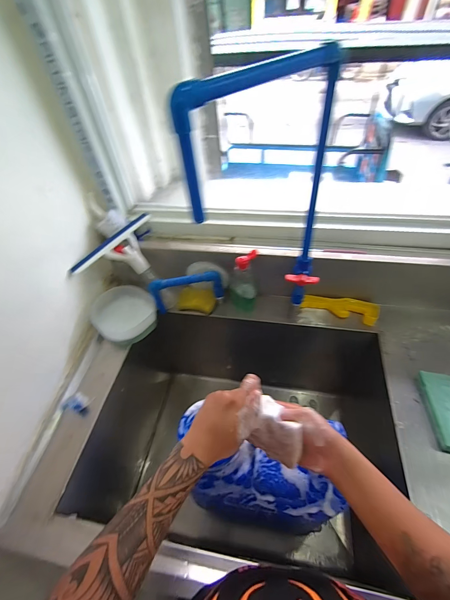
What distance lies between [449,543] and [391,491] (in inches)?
2.47

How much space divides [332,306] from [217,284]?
29.7cm

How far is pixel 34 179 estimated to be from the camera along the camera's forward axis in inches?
22.03

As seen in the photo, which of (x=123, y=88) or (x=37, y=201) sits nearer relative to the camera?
(x=37, y=201)

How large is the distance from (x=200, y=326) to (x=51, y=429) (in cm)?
61.1

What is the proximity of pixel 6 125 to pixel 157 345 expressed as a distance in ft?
2.501

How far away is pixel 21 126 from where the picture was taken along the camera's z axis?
0.521 metres

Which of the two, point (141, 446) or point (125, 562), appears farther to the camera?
point (141, 446)

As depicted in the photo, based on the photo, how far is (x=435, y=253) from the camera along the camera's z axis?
68.6cm

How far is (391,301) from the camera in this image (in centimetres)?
106.2

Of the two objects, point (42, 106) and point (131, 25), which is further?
point (131, 25)

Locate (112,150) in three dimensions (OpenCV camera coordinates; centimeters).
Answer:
(-26.7, -35.5, 67.2)

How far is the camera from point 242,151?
233.4 cm

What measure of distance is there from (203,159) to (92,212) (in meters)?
0.483

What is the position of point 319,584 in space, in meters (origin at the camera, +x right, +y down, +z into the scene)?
(0.113, 0.340, 0.340)

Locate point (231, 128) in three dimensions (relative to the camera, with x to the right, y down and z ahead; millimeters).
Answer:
(51, -1387, 2283)

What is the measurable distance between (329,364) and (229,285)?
48.0 cm

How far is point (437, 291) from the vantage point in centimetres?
90.3

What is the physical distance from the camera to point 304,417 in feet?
1.259

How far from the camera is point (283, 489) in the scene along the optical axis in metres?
0.514

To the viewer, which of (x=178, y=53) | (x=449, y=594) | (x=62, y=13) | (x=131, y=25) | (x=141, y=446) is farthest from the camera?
(x=141, y=446)

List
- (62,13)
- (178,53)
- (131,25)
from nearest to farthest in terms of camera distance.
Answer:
1. (62,13)
2. (131,25)
3. (178,53)

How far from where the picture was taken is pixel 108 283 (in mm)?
819
